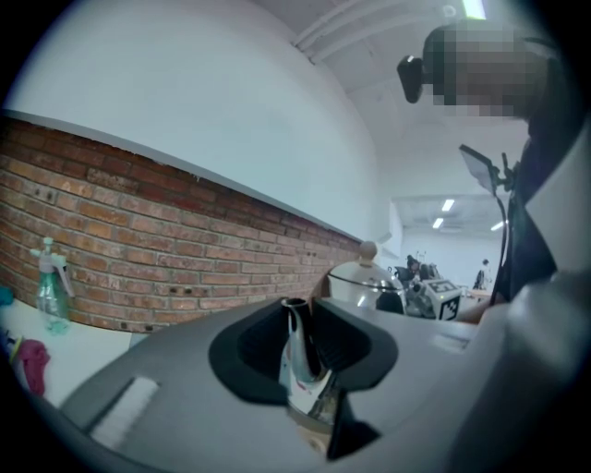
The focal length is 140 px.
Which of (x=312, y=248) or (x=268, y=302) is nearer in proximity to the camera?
(x=268, y=302)

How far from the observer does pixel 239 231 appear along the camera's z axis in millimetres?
603

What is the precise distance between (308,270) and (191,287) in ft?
2.40

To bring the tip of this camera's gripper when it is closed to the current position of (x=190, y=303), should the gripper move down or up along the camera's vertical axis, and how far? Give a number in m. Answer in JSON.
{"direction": "down", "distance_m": 0.221}

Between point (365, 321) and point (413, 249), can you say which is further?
point (413, 249)

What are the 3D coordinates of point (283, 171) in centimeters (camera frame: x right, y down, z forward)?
(-5.5, -28.8, 59.1)

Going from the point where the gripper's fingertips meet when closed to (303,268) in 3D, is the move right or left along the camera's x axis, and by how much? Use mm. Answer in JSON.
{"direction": "right", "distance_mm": 46}

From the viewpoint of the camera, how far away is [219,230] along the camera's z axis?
538 mm

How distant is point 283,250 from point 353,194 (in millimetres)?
821

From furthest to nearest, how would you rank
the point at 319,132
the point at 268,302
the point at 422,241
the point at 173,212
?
the point at 422,241, the point at 319,132, the point at 173,212, the point at 268,302

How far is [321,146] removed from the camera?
792 mm

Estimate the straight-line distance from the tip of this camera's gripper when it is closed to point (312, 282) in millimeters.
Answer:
971

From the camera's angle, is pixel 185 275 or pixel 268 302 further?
pixel 185 275

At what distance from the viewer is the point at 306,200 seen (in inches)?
28.06

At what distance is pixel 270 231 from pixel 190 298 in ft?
1.58

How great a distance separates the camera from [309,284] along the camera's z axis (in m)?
1.00

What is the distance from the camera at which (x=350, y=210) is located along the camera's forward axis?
3.676ft

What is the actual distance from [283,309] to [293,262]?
0.77m

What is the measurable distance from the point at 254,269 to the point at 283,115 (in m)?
0.78

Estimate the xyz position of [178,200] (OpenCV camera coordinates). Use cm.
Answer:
(-42.4, -12.7, 41.5)

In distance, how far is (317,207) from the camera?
784 millimetres

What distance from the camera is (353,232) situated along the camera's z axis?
1192 mm

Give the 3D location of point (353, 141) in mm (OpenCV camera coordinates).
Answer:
(573, -933, 1178)

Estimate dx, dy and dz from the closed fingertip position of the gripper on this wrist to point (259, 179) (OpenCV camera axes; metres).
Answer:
(-0.148, -0.270, 0.400)

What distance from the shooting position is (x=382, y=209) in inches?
66.58

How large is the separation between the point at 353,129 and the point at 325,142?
73.0 cm

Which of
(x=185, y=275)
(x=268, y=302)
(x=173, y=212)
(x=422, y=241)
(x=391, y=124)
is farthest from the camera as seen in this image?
(x=422, y=241)
